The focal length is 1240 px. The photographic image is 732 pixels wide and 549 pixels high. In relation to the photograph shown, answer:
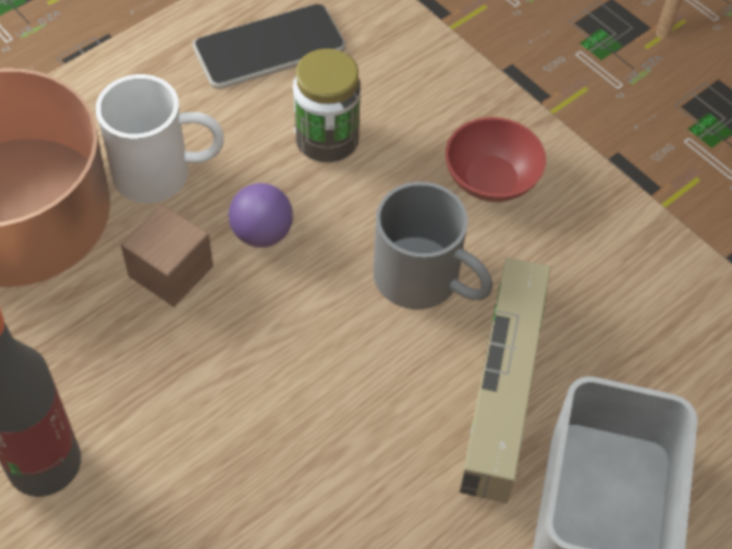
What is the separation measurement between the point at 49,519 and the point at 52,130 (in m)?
0.372

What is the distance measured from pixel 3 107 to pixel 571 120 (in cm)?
131.6

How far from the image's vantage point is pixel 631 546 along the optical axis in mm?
955

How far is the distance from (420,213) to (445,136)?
0.426ft

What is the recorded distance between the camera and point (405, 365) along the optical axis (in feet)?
3.405

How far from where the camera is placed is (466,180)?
1137mm

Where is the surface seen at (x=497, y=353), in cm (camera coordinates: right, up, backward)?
(10.5, -6.3, -99.3)

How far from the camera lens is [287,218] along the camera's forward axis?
106.7cm

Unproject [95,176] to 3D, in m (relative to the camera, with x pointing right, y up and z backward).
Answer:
(-0.229, 0.083, -1.045)

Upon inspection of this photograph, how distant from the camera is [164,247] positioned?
3.385 feet

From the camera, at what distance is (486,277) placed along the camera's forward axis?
39.84 inches

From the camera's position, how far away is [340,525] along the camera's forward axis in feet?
3.153

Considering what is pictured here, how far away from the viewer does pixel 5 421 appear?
0.853 m

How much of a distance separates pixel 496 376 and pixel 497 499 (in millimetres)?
95

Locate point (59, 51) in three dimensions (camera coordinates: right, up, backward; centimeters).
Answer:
(-56.9, 41.5, -228.2)

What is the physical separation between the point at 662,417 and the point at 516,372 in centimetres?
11.6

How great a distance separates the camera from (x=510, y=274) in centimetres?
103.4

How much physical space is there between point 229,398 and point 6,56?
4.791ft
